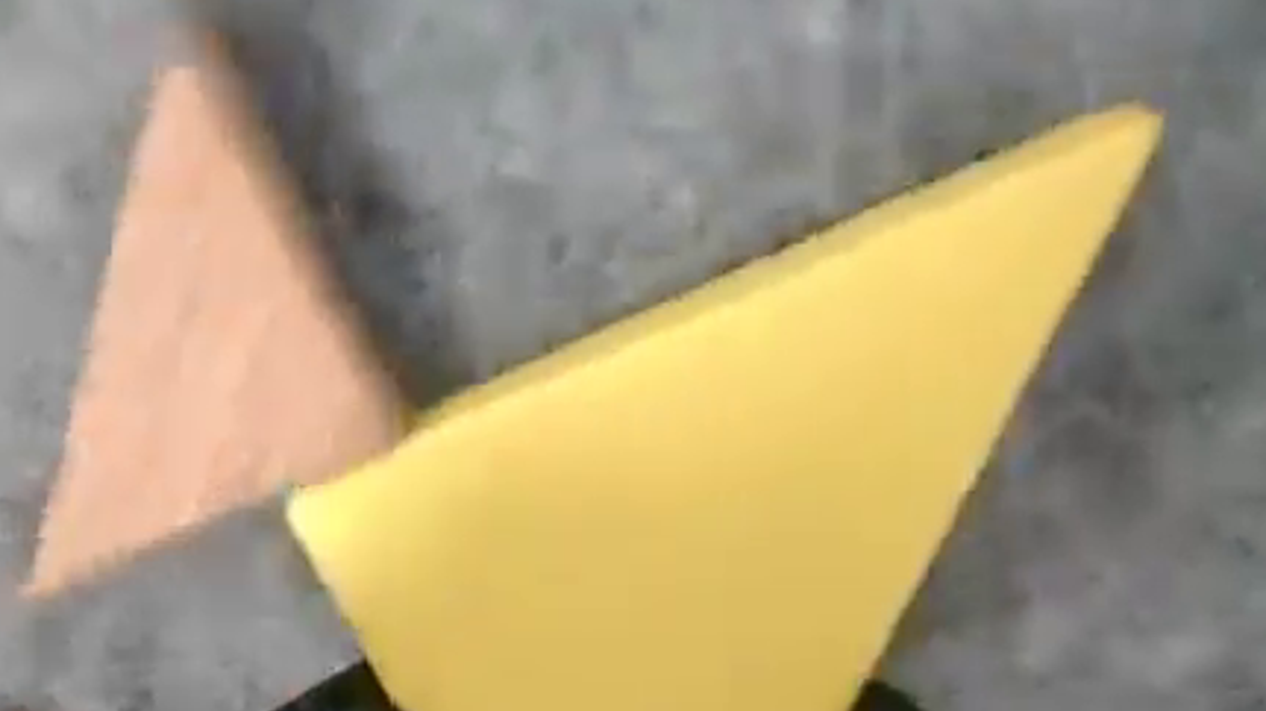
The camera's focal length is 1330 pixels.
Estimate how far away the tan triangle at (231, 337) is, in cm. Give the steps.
True span ≈ 2.3 cm
Endpoints: (97, 304), (391, 378)
Span in pixels = √((391 - 97)² + (378 - 304)²) = 303 px
Depth = focal length · true span / span in pixels = 1330 · 2.3 / 303 = 10.1 cm
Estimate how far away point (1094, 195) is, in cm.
9.4
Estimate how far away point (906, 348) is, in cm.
9.9
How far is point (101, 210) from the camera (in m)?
0.104
